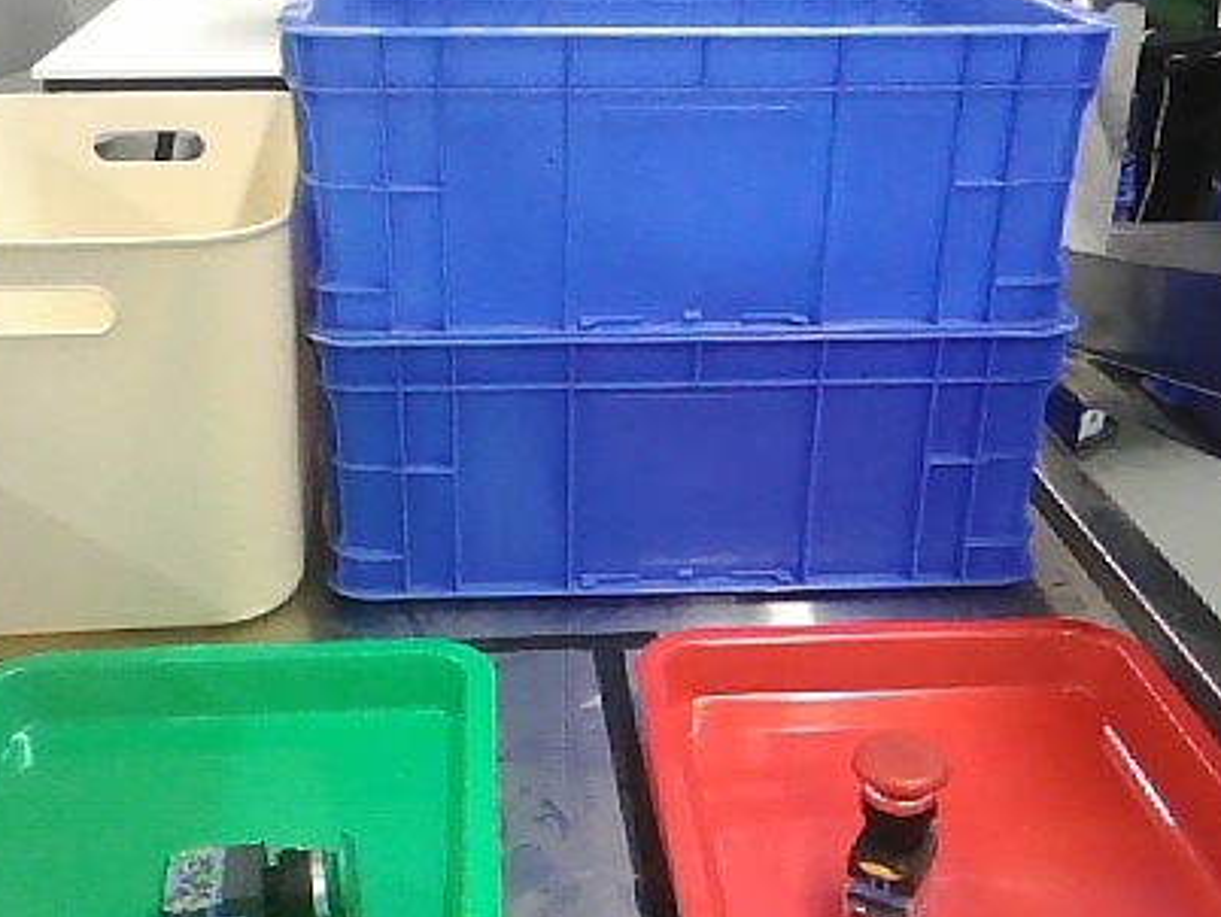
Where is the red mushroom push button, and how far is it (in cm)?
(900, 775), 59.6 cm
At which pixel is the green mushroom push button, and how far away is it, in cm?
(214, 897), 60.6 cm
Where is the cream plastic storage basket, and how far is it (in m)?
(62, 347), 0.749 m
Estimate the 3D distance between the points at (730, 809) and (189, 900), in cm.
24.7
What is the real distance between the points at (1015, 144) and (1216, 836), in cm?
36.1
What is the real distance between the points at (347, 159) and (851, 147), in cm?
25.8
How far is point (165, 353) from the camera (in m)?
0.75
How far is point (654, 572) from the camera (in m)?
0.87
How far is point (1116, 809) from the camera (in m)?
0.70
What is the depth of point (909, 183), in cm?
78.4
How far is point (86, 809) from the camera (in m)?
0.70
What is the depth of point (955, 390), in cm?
82.4
